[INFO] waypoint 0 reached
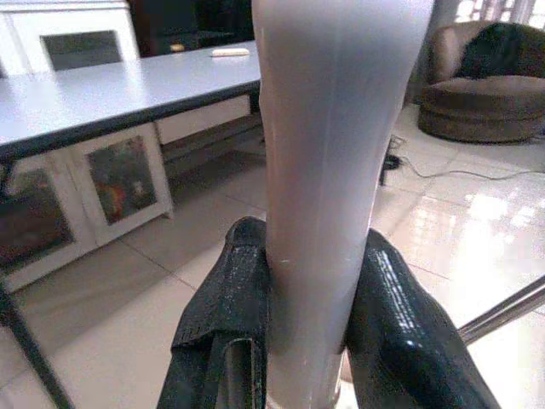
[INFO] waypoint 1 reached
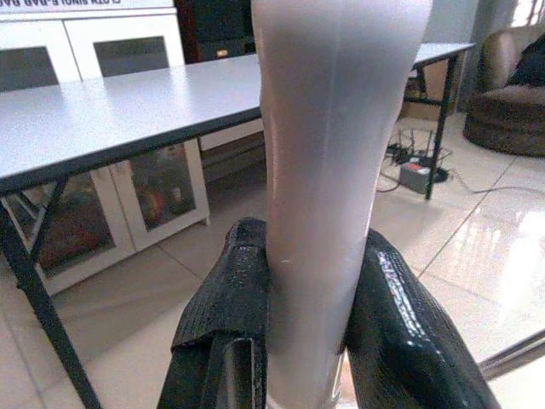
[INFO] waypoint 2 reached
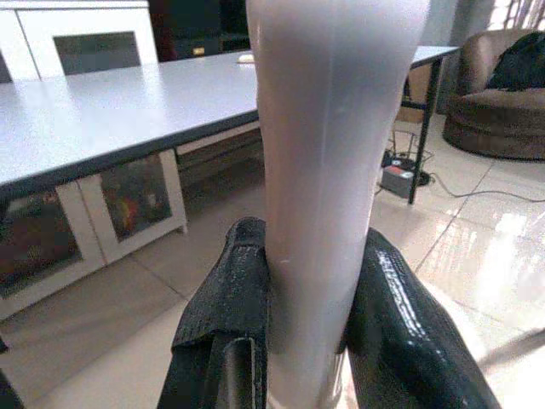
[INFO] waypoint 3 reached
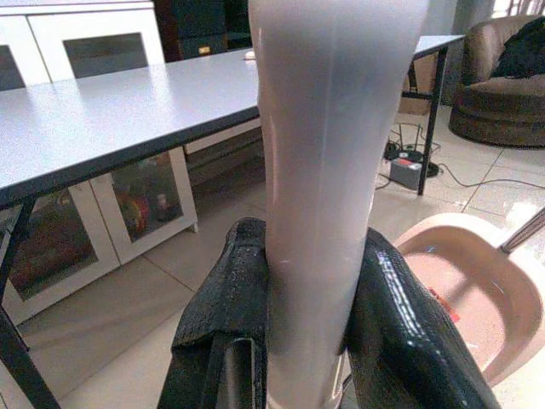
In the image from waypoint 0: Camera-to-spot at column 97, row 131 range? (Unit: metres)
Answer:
0.540 metres.
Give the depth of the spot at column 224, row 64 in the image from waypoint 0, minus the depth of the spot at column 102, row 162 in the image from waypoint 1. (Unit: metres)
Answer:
0.478 metres.
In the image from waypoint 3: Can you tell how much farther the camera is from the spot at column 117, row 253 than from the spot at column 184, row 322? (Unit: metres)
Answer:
1.138 metres.
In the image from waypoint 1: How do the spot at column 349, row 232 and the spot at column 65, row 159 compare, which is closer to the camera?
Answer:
The spot at column 349, row 232.
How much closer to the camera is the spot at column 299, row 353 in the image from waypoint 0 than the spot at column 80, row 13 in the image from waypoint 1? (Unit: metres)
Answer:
0.943 metres.
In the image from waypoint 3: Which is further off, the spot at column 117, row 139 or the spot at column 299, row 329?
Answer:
The spot at column 117, row 139.
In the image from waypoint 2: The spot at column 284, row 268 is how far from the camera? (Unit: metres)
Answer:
0.068 metres.
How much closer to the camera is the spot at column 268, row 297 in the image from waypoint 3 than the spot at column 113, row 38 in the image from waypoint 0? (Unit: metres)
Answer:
1.123 metres.
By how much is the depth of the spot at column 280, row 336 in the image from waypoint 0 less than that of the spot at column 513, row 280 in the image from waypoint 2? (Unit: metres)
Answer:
1.013 metres.
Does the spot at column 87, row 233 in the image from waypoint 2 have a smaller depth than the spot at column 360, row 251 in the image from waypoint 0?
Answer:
No.
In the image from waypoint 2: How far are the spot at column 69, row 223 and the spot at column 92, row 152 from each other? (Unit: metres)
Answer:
0.827 metres.
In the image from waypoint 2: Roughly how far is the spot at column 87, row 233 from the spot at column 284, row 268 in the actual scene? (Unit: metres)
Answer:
1.242 metres.
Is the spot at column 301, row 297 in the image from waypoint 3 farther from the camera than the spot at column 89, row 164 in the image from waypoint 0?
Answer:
No.
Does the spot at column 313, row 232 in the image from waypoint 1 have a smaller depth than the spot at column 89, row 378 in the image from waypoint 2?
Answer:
Yes.
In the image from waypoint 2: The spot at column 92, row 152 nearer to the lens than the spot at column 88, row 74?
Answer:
Yes.
